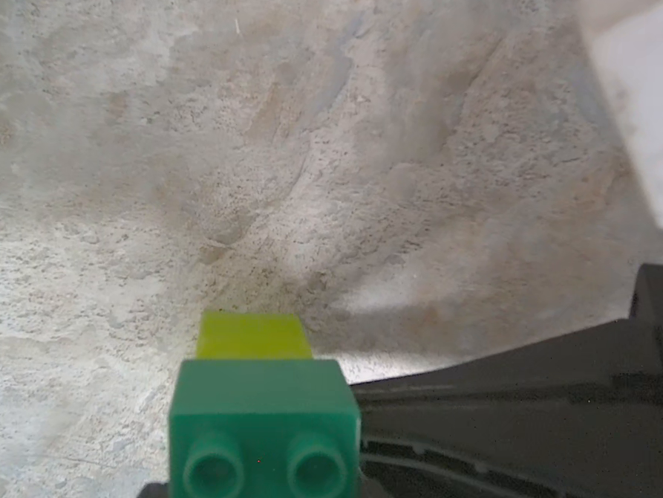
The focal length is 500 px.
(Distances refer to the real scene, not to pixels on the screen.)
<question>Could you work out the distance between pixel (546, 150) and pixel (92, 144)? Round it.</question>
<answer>roughly 13 centimetres</answer>
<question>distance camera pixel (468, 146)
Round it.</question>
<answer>roughly 15 centimetres</answer>
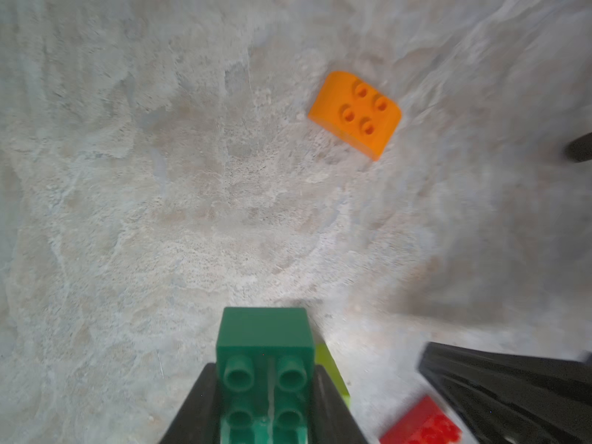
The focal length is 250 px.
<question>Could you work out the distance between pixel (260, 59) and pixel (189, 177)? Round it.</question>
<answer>roughly 9 centimetres</answer>
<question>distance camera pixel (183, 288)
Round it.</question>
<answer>roughly 19 centimetres</answer>
